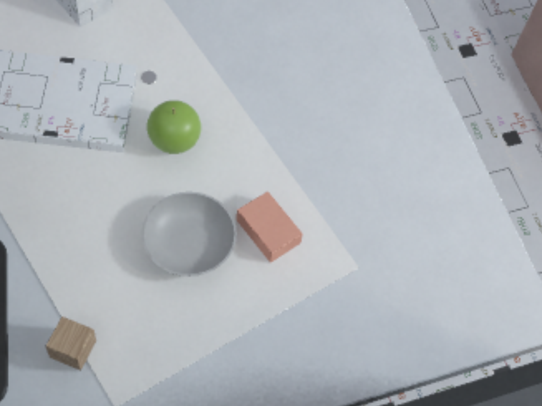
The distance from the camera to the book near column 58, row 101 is 1.30 m.
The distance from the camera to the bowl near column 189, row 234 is 1.24 m.
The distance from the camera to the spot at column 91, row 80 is 1.32 m.
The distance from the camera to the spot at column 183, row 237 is 1.23 m.
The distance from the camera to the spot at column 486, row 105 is 2.49 m.
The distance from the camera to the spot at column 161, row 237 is 1.23 m.
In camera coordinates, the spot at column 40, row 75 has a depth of 1.32 m.
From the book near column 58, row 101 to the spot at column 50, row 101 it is 0.01 m.
